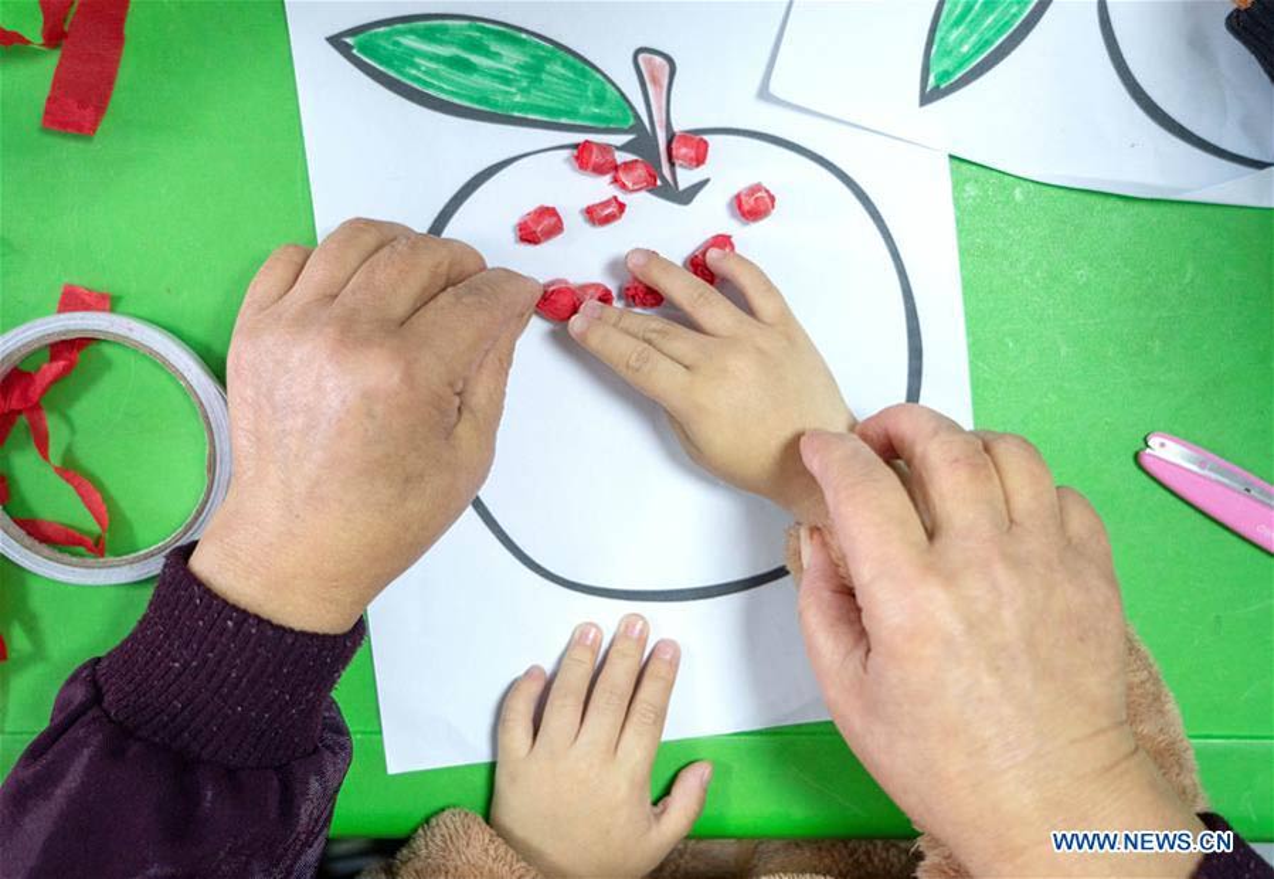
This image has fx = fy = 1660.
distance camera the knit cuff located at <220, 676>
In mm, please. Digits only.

495

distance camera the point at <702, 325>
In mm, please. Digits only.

556

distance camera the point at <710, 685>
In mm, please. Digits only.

572

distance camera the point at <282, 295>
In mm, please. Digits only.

530

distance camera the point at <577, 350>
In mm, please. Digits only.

570

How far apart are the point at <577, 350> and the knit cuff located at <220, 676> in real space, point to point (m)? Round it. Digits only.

0.16

